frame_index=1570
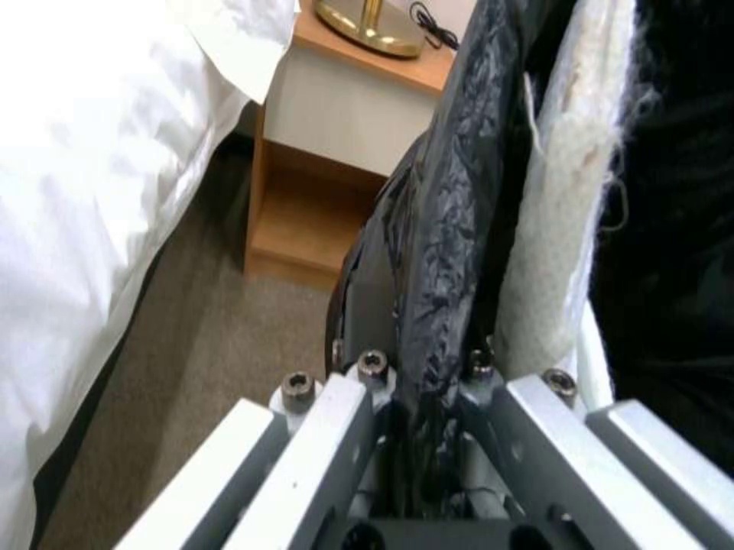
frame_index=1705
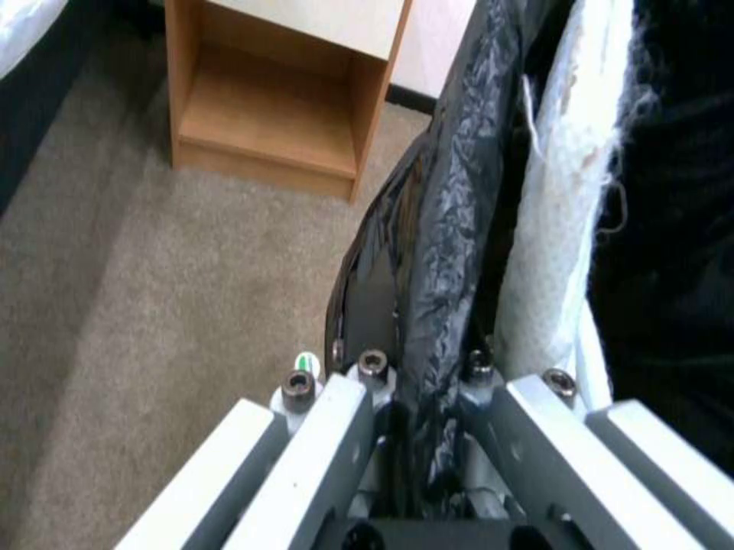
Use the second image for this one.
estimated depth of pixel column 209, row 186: 75.9 cm
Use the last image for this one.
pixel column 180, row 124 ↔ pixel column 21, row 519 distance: 52.1 cm
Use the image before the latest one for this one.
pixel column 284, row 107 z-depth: 67.2 cm
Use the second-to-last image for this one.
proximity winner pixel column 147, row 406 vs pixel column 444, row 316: pixel column 444, row 316
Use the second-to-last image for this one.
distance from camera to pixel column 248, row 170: 109.0 cm
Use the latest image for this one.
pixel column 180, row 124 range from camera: 71.9 cm
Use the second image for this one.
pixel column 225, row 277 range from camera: 66.9 cm
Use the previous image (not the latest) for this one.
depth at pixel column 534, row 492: 7.6 cm
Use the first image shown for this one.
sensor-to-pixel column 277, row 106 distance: 67.2 cm
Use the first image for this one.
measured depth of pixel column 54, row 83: 20.3 cm
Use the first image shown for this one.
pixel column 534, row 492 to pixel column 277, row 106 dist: 67.8 cm
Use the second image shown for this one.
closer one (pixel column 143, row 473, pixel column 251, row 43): pixel column 143, row 473
